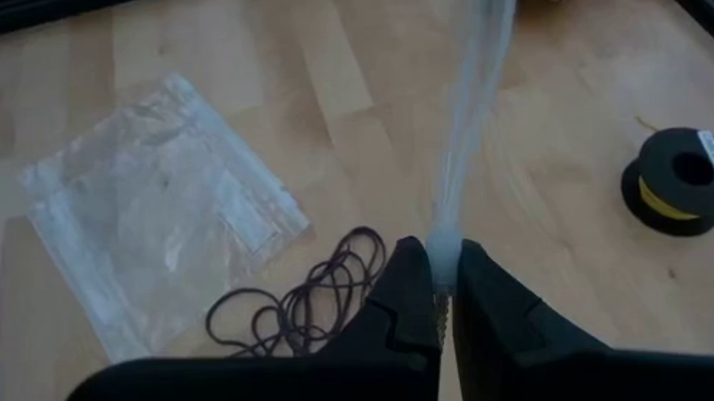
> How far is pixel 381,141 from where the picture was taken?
About 366 millimetres.
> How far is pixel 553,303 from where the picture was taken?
About 291 millimetres.
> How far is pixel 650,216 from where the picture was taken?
About 304 millimetres.
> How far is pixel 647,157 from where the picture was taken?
About 296 millimetres.
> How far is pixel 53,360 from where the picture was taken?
About 315 millimetres.
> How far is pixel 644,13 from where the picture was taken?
About 400 millimetres.
